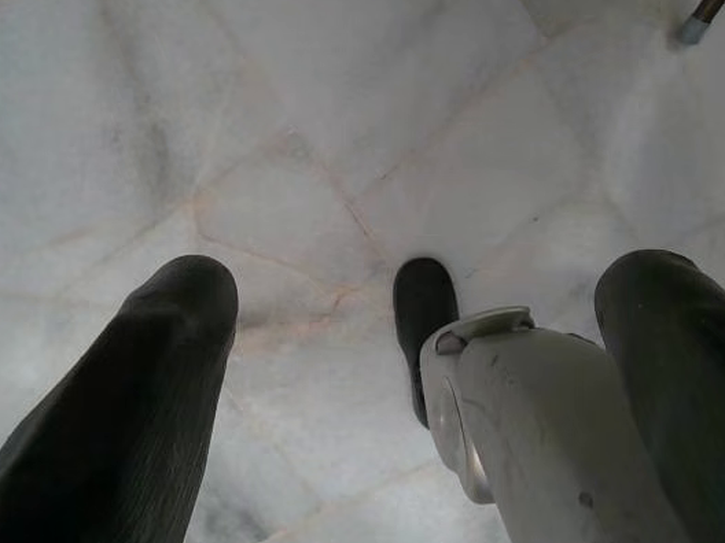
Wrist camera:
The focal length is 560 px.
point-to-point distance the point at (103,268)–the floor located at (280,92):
11in.
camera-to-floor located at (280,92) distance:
23in.
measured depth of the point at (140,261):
24in.
